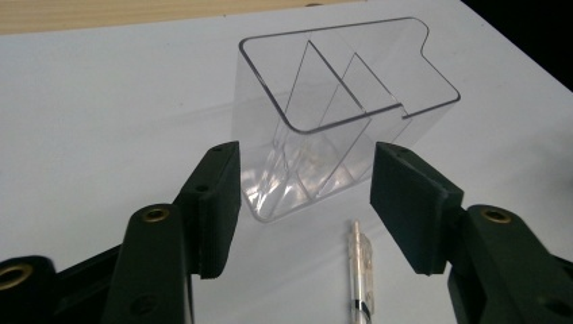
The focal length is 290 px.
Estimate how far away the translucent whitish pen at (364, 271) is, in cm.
20.7
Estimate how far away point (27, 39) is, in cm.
24.2
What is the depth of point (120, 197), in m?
0.190
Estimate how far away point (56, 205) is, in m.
0.179
